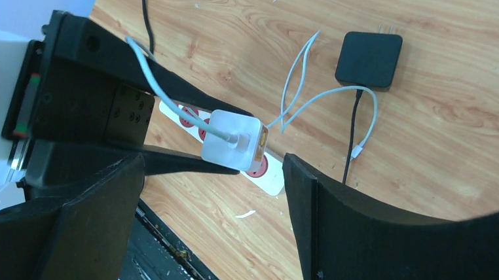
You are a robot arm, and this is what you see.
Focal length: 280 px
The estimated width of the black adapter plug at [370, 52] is 62 millimetres.
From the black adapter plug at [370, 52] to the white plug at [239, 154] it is 253 millimetres.
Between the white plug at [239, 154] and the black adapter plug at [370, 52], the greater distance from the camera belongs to the black adapter plug.
